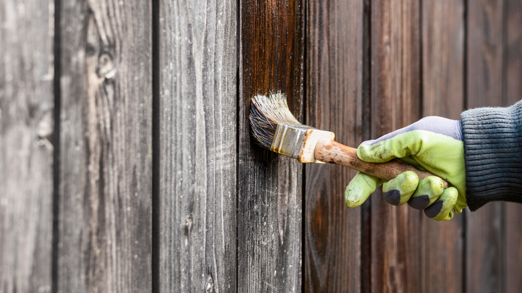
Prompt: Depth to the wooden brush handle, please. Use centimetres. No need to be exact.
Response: 68 centimeters

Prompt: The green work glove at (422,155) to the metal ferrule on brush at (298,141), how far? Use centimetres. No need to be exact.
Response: 13 centimeters

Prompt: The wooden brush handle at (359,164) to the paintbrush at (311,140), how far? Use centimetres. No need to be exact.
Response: 6 centimeters

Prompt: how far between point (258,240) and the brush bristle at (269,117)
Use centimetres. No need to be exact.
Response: 13 centimeters

